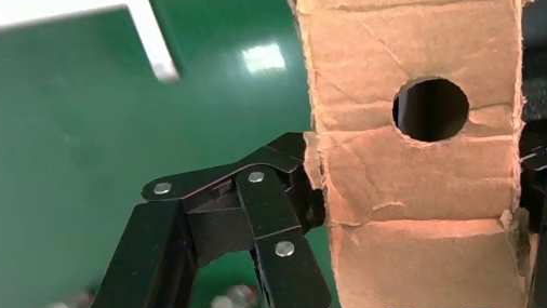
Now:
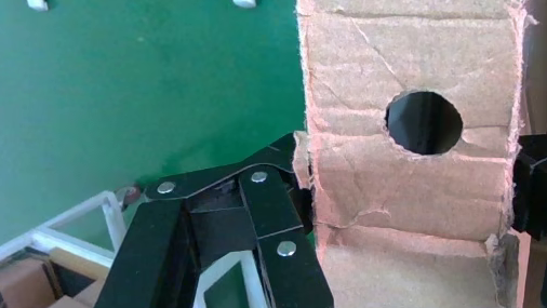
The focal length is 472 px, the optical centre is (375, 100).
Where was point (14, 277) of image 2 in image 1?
out of view
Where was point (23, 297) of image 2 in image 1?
out of view
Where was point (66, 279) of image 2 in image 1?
out of view
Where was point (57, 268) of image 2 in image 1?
out of view
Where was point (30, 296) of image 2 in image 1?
out of view
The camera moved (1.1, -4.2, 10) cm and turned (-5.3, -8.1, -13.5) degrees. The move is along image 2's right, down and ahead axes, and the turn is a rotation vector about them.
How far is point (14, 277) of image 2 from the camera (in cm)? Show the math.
Match in image 1: out of view, so can't triangulate
Depth ≈ 200.3 cm
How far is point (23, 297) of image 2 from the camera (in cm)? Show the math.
Match in image 1: out of view, so can't triangulate
Depth ≈ 197.9 cm
